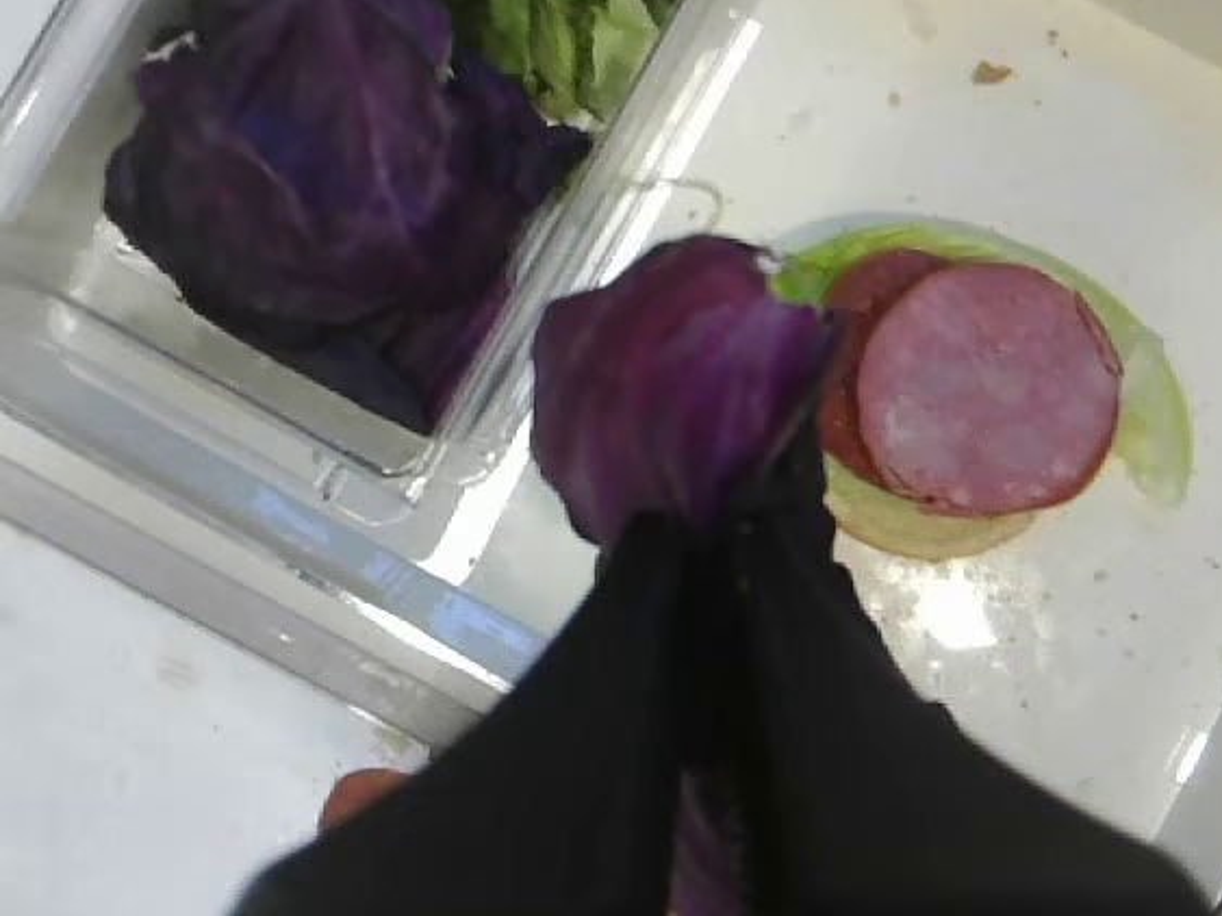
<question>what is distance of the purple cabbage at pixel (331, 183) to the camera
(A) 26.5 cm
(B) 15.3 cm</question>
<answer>(A)</answer>
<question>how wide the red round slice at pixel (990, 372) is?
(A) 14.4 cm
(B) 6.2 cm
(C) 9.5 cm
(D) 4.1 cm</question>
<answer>(B)</answer>
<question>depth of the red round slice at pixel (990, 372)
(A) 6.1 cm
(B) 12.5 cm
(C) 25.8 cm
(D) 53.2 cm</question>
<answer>(C)</answer>
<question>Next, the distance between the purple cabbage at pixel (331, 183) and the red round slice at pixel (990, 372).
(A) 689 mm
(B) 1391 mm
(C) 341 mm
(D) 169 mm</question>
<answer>(D)</answer>
